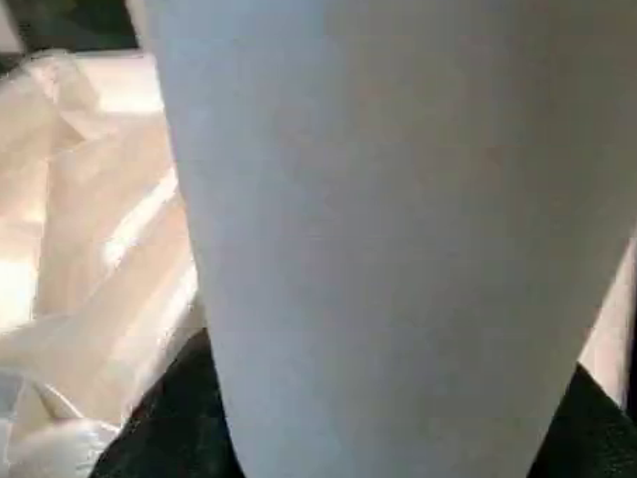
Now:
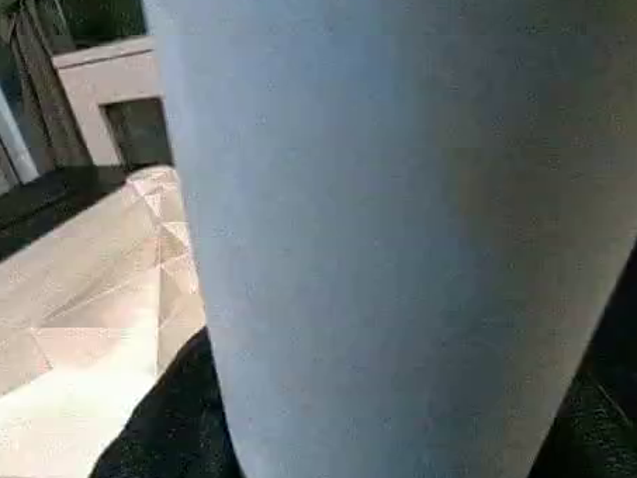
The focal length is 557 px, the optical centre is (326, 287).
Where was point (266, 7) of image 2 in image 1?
out of view
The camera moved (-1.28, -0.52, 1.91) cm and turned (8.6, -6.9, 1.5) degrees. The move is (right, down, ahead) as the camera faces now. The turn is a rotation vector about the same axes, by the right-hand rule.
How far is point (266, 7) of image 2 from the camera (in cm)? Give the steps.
Same point in image 1: out of view, so can't triangulate
Depth ≈ 3.8 cm
